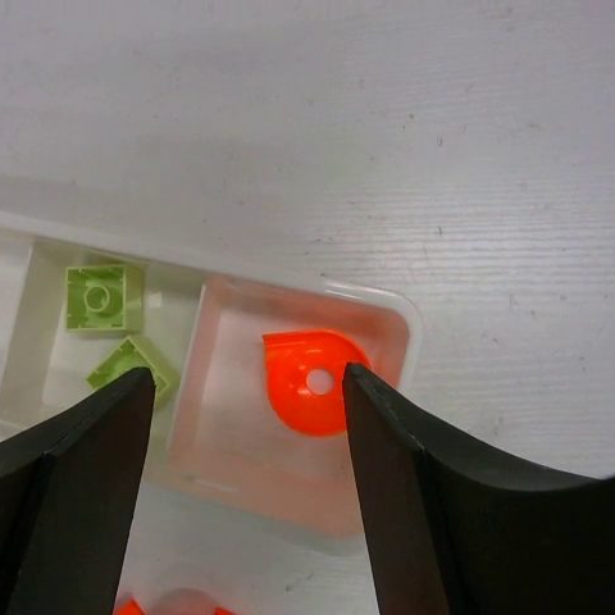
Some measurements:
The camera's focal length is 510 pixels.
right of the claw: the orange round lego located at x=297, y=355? Yes
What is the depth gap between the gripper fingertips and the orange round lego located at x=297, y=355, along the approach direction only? About 5.2 cm
